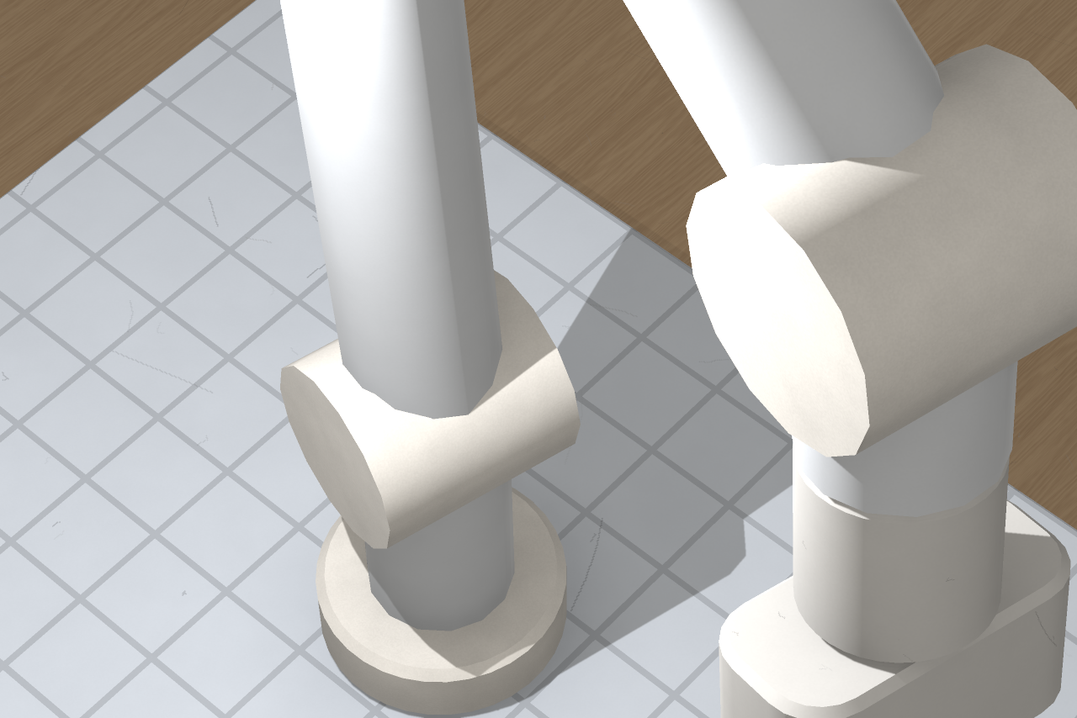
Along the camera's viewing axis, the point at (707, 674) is 4.2 feet out.
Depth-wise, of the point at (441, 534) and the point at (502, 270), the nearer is the point at (441, 534).
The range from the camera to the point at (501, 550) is 4.1 feet.
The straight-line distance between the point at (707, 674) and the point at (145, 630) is 0.8 feet.
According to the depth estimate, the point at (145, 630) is 4.3 feet from the camera.
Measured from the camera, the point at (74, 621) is 4.3 feet away.
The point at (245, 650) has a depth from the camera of 4.3 feet.
